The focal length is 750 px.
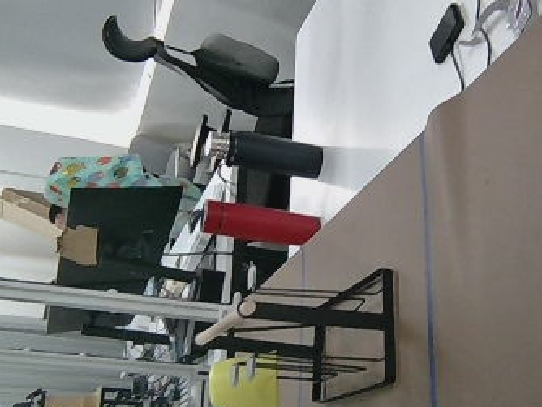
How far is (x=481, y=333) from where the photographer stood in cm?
60.0

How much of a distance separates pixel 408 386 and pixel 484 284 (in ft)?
0.443

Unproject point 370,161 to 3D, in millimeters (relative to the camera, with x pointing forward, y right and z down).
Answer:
(1100, 148, -62)

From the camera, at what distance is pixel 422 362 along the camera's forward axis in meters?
0.669

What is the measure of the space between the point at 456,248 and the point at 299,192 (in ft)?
2.248

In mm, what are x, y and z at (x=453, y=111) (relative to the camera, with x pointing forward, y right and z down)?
(718, 177, -90)

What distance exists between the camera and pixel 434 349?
0.657 metres

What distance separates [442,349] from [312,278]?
1.026 feet

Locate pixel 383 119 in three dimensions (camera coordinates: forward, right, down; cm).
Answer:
(109.4, 16.6, -12.4)

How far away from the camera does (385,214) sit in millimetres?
797

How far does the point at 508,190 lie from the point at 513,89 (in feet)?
0.297

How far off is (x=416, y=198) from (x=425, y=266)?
0.081 m

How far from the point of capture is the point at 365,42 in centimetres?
122.3

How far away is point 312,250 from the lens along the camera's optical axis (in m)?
0.960

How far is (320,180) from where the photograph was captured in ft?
4.127

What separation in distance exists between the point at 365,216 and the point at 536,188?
287 millimetres

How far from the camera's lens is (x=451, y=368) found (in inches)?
24.59

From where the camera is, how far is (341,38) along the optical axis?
4.347ft
